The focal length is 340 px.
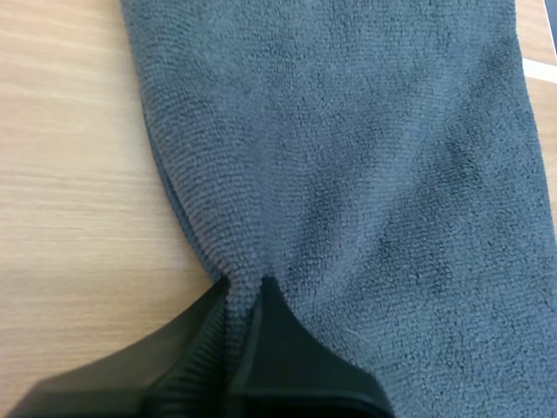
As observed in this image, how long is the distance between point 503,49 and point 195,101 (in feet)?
0.575

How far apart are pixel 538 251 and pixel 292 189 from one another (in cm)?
12.3

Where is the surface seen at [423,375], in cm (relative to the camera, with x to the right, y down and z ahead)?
(5.4, 6.6, 13.1)

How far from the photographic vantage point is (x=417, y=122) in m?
0.158

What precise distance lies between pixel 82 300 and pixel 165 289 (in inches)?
1.01

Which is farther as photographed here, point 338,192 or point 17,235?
point 338,192

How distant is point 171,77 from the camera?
0.405 ft

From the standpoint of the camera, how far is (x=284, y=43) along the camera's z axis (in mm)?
145

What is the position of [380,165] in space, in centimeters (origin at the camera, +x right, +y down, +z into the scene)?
(4.1, -1.8, 14.6)

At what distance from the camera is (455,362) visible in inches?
5.32

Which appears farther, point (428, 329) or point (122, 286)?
point (428, 329)

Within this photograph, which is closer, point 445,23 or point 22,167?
point 22,167

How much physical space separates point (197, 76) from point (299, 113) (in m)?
0.043

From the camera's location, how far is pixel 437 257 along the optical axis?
0.470 feet

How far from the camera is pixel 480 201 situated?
0.514ft

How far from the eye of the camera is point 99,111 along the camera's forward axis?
121 mm

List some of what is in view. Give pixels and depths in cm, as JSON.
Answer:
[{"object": "towel", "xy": [348, 157], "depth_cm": 14.4}]

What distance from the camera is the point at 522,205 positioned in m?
0.162
